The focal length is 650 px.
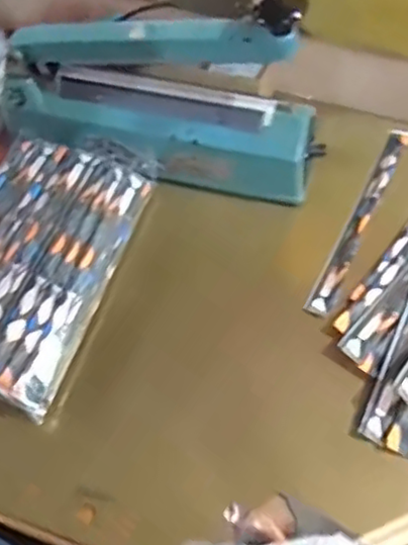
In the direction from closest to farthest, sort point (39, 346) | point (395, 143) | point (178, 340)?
1. point (39, 346)
2. point (178, 340)
3. point (395, 143)

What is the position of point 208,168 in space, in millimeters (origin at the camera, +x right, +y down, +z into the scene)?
(4, -99, 617)

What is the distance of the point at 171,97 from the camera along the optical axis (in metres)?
0.604

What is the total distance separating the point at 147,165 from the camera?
24.73 inches

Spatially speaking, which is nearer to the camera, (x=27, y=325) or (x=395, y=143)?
(x=27, y=325)

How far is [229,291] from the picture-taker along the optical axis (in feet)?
1.993

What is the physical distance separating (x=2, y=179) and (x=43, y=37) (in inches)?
5.34

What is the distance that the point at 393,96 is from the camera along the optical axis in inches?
27.02

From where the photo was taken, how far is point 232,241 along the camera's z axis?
0.621 meters

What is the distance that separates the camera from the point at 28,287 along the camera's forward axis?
547mm

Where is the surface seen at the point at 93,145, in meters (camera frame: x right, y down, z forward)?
(-0.107, -0.124, 0.635)

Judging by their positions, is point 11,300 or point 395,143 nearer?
point 11,300

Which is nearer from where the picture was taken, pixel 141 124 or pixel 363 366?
pixel 363 366

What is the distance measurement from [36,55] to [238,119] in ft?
0.630

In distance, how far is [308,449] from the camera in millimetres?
573

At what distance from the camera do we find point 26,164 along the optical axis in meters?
0.627

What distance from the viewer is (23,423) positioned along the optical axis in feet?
1.729

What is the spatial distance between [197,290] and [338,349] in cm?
14.3

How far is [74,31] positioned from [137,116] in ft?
0.304

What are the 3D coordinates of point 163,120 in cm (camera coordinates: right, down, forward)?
(-3.8, -14.2, 61.0)

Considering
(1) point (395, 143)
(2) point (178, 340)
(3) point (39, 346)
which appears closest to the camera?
(3) point (39, 346)

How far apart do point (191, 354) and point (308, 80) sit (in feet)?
1.074

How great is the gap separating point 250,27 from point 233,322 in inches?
10.01
